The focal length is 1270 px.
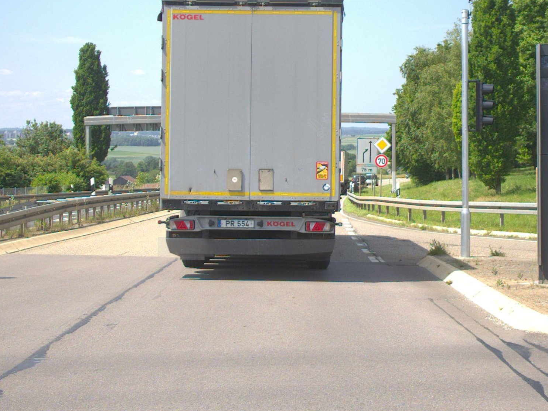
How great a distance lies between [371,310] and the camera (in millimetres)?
14378

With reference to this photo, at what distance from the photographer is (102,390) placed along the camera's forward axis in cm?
893

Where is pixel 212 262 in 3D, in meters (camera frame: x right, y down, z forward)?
(-0.96, 0.88, 19.80)

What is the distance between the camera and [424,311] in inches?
560

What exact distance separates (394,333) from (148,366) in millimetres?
3031

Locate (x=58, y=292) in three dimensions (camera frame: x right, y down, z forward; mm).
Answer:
(-2698, 1088, 15877)

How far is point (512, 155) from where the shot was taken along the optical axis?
178 feet

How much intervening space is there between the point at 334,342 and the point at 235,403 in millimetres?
3182

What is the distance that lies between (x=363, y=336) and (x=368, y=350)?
922 mm

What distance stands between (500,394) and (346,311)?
5.39m

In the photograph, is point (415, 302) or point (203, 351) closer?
point (203, 351)

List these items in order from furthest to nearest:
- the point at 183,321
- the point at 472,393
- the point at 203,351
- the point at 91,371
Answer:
the point at 183,321 → the point at 203,351 → the point at 91,371 → the point at 472,393

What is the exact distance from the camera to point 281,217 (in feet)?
68.1

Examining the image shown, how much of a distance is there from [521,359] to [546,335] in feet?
5.43

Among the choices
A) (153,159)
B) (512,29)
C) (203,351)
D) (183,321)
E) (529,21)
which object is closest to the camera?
(203,351)

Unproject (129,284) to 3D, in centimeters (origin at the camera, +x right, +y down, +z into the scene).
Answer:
(-197, 106, 1728)

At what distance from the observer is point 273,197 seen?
17.3 m

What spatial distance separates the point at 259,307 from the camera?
570 inches

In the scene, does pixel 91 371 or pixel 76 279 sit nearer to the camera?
pixel 91 371

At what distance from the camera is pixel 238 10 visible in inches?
679

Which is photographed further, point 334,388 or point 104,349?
point 104,349

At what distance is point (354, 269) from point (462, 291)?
3.85 m

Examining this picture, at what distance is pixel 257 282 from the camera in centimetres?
1787
